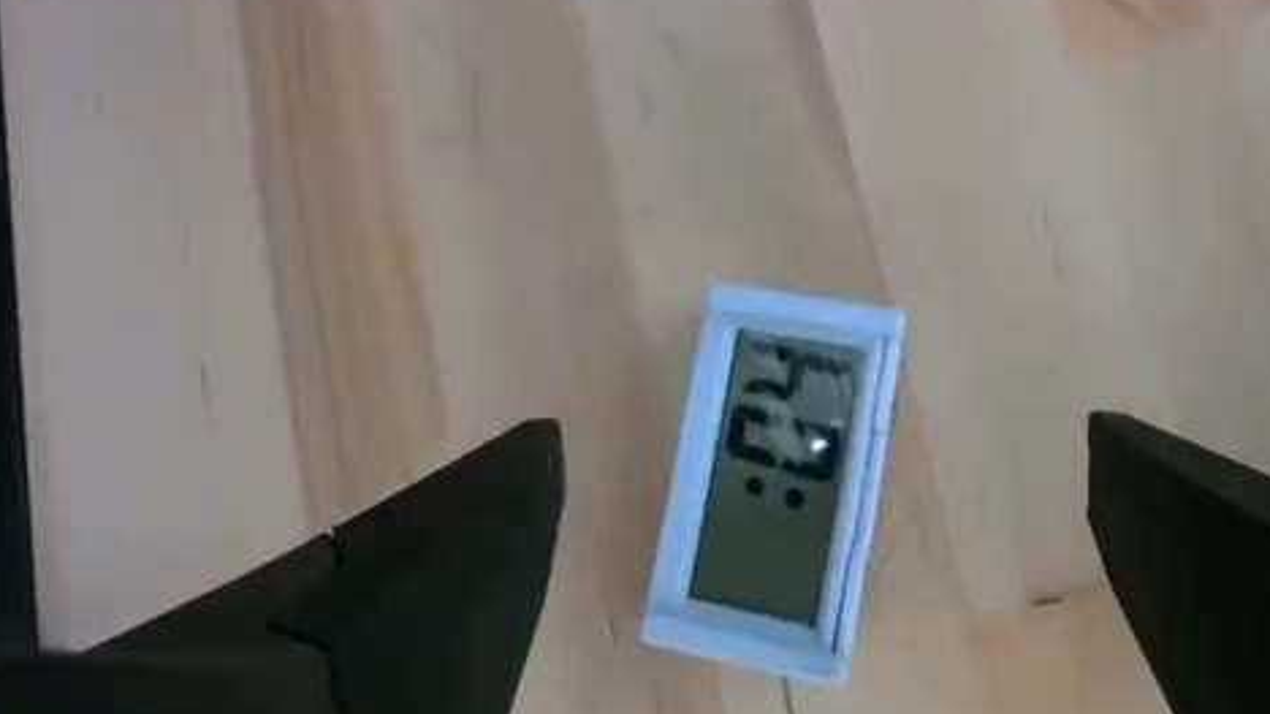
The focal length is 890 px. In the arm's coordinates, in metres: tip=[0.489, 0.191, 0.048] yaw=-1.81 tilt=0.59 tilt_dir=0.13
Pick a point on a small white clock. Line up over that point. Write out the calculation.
Small white clock: at (777, 509)
Spot straight below the gripper: (879, 465)
Gap right in the image ≈ -0.017 m
Gap up in the image ≈ -0.007 m
Image right, in the arm's axes = (cos(yaw), sin(yaw)) = (cos(-1.81), sin(-1.81)) = (-0.237, -0.972)
Image up, in the arm's axes = (-sin(yaw), cos(yaw)) = (0.972, -0.237)
Move = gap right × image right + gap up × image up = -0.017 × (-0.237, -0.972) + (-0.007) × (0.972, -0.237) = (-0.003, 0.018) m
Goal = tip + move = (0.489, 0.191) + (-0.003, 0.018) = (0.486, 0.209) m
Length of the move = √((-0.003)² + 0.018²) = 0.018 m
Lined up already (within 0.02 m)? 0.018 < 0.02, so yes
